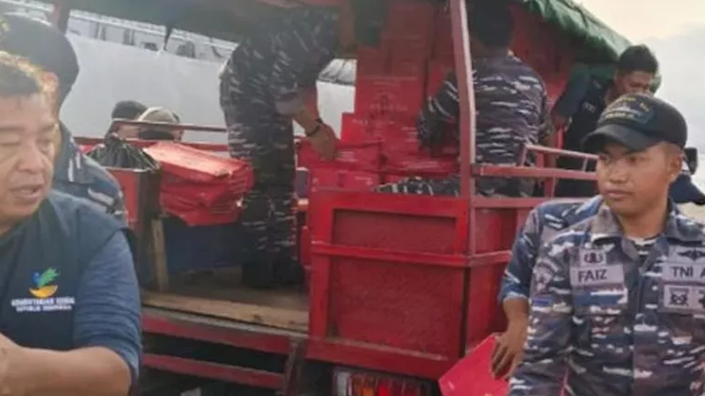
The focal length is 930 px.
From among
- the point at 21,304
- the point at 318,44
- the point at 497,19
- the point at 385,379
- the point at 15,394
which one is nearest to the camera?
the point at 15,394

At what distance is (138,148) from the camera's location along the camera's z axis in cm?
436

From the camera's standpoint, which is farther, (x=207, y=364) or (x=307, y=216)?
(x=307, y=216)

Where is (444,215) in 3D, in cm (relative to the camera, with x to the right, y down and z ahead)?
(32, 6, 321)

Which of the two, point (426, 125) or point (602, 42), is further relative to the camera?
point (602, 42)

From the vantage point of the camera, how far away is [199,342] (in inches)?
153

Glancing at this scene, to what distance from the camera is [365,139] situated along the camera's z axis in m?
5.69

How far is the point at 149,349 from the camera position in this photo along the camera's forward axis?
3.86 metres

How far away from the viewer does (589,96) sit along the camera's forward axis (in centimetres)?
603

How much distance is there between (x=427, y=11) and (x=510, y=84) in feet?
4.89

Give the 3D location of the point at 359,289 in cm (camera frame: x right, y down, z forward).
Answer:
(3, 34, 339)

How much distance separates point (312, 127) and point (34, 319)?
3.52 meters

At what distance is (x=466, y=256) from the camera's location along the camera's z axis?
10.4 feet

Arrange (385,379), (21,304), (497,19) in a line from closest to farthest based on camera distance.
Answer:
(21,304) < (385,379) < (497,19)

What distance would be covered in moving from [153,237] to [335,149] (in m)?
1.54

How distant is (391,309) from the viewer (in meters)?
3.33

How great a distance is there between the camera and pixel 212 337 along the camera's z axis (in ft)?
12.1

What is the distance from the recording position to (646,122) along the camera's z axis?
221 centimetres

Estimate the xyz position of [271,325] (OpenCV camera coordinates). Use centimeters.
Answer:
(-32, 51, 373)

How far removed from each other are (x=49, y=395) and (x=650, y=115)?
1.51 meters

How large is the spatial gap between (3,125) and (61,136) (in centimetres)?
90

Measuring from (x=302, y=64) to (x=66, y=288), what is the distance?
3490 millimetres

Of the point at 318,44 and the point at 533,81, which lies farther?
the point at 318,44
